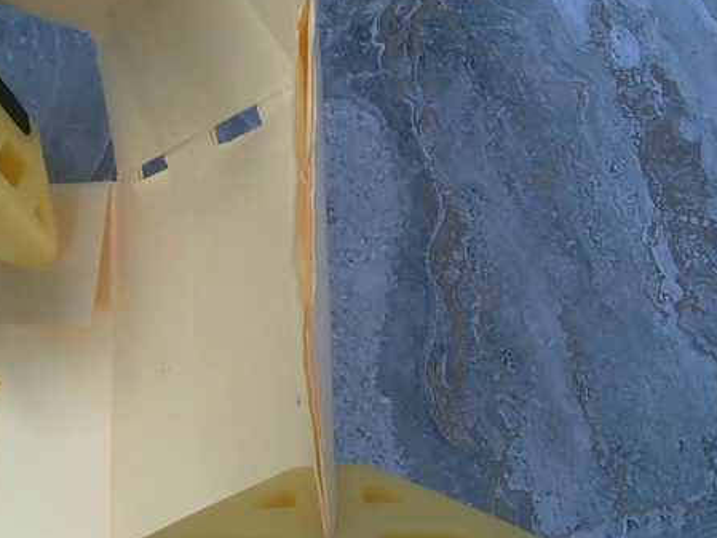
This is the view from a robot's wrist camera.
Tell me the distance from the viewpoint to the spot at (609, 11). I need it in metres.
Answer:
0.244 metres
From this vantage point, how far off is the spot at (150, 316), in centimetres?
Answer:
15.9 centimetres
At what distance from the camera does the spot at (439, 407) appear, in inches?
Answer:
8.3 inches
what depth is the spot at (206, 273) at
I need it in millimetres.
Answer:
137 millimetres
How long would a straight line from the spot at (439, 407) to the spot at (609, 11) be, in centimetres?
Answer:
16.5 centimetres
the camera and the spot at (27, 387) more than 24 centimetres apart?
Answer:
No
